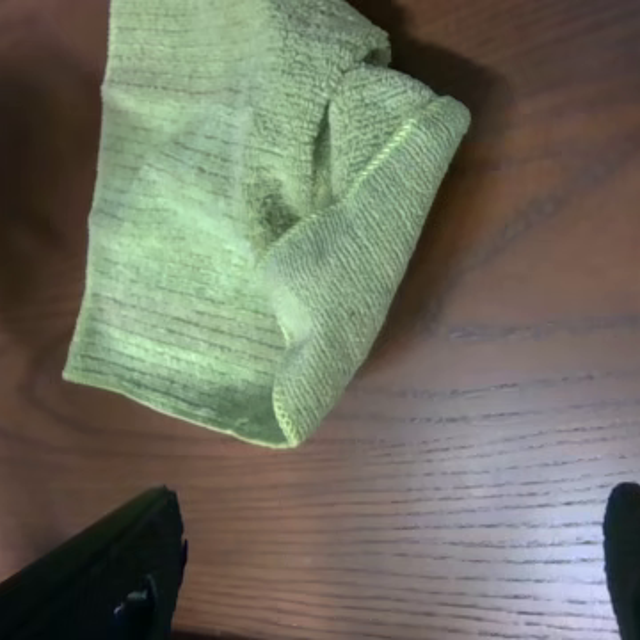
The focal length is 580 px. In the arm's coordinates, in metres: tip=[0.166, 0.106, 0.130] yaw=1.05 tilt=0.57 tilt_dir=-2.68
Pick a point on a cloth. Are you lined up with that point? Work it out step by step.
Cloth: at (278, 144)
Where the gripper would land: (564, 369)
Error right in the image: about -0.102 m
Error up in the image: about 0.085 m
Image right, in the arm's axes = (cos(yaw), sin(yaw)) = (cos(1.05), sin(1.05)) = (0.498, 0.867)
Image up, in the arm's axes = (-sin(yaw), cos(yaw)) = (-0.867, 0.498)
Move = error right * image right + error up * image up = -0.102 * (0.498, 0.867) + 0.085 * (-0.867, 0.498) = (-0.124, -0.046) m
New position = tip + move = (0.166, 0.106) + (-0.124, -0.046) = (0.042, 0.060) m
Distance to move = sqrt((-0.124)^2 + (-0.046)^2) = 0.132 m
Lined up (within 0.02 m)? 0.132 >= 0.02, so no
